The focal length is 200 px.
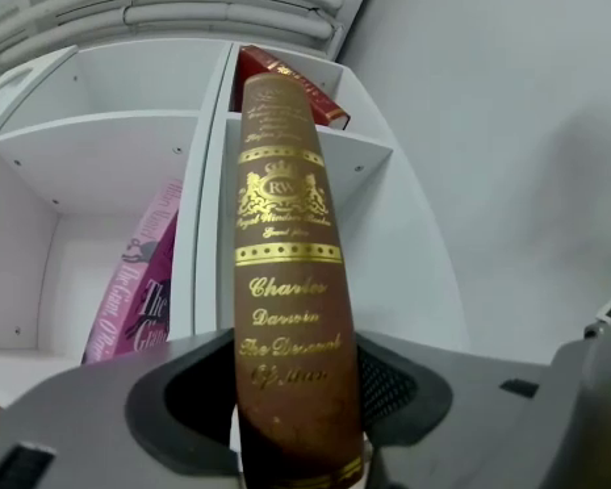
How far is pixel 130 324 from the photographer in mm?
136

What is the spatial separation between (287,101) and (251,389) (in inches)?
6.65

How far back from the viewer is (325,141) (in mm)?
260

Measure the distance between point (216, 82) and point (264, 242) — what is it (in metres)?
0.292

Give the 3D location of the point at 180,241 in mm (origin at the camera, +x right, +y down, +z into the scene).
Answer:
(-98, -2, 138)

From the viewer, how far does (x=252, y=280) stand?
0.088 meters

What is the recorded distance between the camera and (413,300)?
27.2cm

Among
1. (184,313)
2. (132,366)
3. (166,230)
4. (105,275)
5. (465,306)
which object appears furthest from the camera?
(465,306)

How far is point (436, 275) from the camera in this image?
0.784 feet

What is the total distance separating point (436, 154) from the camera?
53.3 cm

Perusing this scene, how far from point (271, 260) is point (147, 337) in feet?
0.667

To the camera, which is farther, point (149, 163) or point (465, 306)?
point (465, 306)

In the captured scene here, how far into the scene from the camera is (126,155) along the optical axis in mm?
203

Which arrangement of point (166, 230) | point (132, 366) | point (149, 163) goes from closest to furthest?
point (132, 366) → point (166, 230) → point (149, 163)

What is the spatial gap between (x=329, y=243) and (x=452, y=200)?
0.592 m

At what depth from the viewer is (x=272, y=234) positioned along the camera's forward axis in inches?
3.66

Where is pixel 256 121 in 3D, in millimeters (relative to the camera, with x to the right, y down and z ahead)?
(-30, -79, 111)

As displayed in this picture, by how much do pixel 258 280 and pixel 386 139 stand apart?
33.6 cm

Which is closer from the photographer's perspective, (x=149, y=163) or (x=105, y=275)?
(x=149, y=163)

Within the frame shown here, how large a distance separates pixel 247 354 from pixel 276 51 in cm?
54.1

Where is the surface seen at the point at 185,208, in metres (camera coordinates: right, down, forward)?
(-0.101, -0.030, 0.149)

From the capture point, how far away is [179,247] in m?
0.137

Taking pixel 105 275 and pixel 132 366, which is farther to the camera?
pixel 105 275
